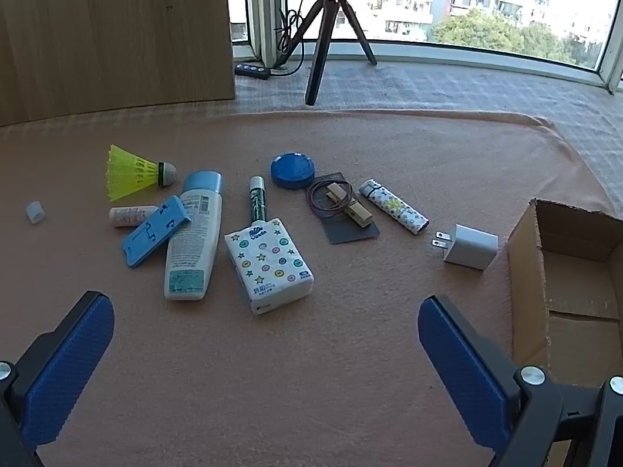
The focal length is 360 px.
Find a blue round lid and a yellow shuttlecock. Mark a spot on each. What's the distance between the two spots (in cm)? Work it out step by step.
Blue round lid: pixel (292, 171), depth ≈ 40.0 cm
Yellow shuttlecock: pixel (137, 172), depth ≈ 38.6 cm
Offset across the image ≈ 17.3 cm
Depth offset = 40.0 − 38.6 = 1.4 cm
Distance = √(offset across the image² + depth offset²) = √(17.3² + 1.4²) = 17.4 cm
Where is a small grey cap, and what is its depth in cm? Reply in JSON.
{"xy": [35, 210], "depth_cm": 38.1}
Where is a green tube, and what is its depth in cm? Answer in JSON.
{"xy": [258, 199], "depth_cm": 37.2}
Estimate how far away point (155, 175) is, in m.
0.398
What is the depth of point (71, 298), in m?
0.310
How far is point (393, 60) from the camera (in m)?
0.625
